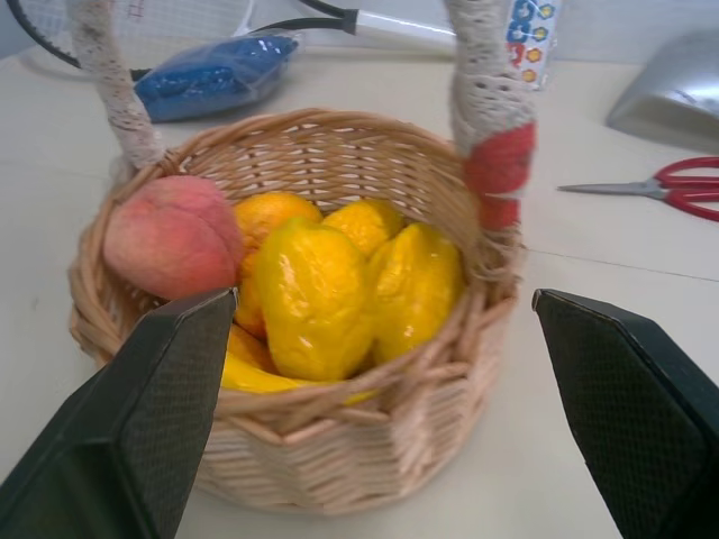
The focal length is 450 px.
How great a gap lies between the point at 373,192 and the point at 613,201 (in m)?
0.202

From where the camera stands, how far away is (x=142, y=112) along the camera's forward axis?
0.736ft

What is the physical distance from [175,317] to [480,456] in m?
0.188

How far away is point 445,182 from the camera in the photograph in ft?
0.848

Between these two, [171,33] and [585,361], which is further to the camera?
[171,33]

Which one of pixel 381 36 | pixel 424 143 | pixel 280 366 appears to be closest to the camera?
pixel 280 366

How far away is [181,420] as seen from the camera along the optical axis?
6.9 cm

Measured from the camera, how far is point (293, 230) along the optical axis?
19.6 centimetres

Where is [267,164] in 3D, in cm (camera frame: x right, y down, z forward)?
(-5.5, -6.8, 28.8)

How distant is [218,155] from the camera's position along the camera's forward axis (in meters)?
0.265

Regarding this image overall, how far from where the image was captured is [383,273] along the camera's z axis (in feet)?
0.763

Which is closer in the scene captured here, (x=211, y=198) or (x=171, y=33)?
(x=211, y=198)

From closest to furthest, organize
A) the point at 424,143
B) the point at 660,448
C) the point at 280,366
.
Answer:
the point at 660,448 → the point at 280,366 → the point at 424,143

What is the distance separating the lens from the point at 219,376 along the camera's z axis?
0.294 ft

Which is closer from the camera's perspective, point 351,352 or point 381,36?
point 351,352

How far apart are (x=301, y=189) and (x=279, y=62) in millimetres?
279

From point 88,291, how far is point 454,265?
17.1 cm

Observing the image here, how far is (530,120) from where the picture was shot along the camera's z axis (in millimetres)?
127

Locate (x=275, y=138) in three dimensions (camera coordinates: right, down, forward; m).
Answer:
(-0.049, -0.082, 0.280)

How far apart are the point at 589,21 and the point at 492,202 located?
0.544 m

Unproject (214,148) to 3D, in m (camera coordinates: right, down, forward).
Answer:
(-0.082, -0.071, 0.262)

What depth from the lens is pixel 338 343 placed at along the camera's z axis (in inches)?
7.52
